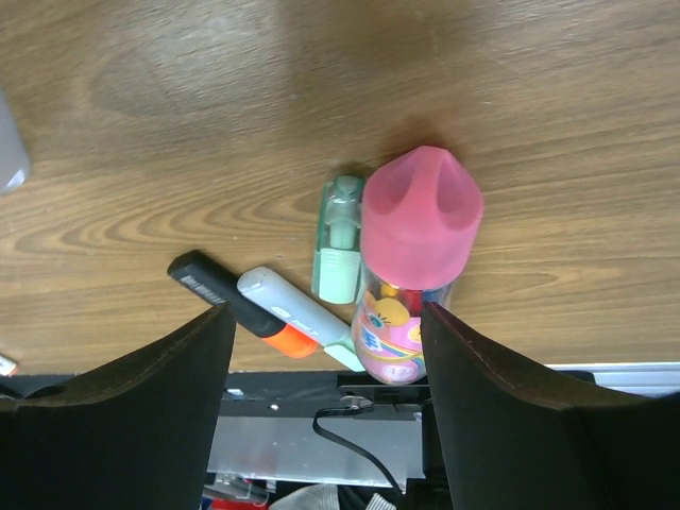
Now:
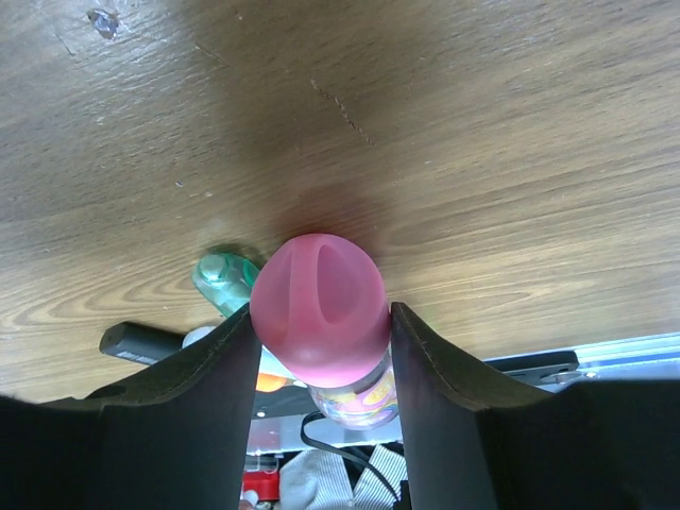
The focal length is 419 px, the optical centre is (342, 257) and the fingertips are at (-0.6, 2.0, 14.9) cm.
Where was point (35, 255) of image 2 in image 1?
[156, 155]
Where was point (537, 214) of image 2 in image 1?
[571, 175]
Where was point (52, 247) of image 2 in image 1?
[172, 148]
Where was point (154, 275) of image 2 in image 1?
[239, 195]
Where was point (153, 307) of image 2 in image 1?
[225, 235]
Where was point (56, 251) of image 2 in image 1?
[174, 153]
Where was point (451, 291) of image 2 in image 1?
[485, 261]
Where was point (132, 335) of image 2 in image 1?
[199, 263]
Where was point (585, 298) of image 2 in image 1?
[609, 293]
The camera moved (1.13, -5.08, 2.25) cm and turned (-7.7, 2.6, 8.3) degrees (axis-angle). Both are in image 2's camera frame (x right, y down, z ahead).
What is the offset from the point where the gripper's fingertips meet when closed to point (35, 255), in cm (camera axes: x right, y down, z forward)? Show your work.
In image 1: (156, 155)
Lens distortion: small
Without the rotation = (156, 155) rotated by (7.7, -2.6, -8.3) degrees = (107, 122)
Disparity in y = 122 - 255 = -133 px
Pixels from centre = 122 - 257 = -135 px
Depth = (focal length * move down - pixels from centre * move ahead) / disparity = (419 * (-5.08) - (-135) * 2.25) / (-133) = (-2128.52 - (-303.75)) / (-133) = -1824.77 / (-133) = 13.7 cm
Right of the camera ≈ -10.2 cm
Down from the camera ≈ -0.1 cm
Offset = (right, down, depth) - fingertips = (-10.2, -0.1, 13.7) - (-0.6, 2.0, 14.9) = (-9.6, -2.1, -1.2) cm
Between the fingers? no
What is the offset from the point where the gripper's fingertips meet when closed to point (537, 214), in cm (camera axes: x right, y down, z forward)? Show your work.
In image 1: (571, 175)
Lens distortion: small
Without the rotation = (571, 175) rotated by (7.7, -2.6, -8.3) degrees = (537, 85)
Disparity in y = 85 - 214 = -129 px
Pixels from centre = 85 - 257 = -172 px
Depth = (focal length * move down - pixels from centre * move ahead) / disparity = (419 * (-5.08) - (-172) * 2.25) / (-129) = (-2128.52 - (-387)) / (-129) = -1741.52 / (-129) = 13.5 cm
Right of the camera = (x - centre x) * depth / focal length = (537 - 342) * 13.5 / 419 = 6.3 cm
Down from the camera = (y - centre y) * depth / focal length = (214 - 257) * 13.5 / 419 = -1.4 cm
Offset = (right, down, depth) - fingertips = (6.3, -1.4, 13.5) - (-0.6, 2.0, 14.9) = (6.9, -3.4, -1.4) cm
Between the fingers? no
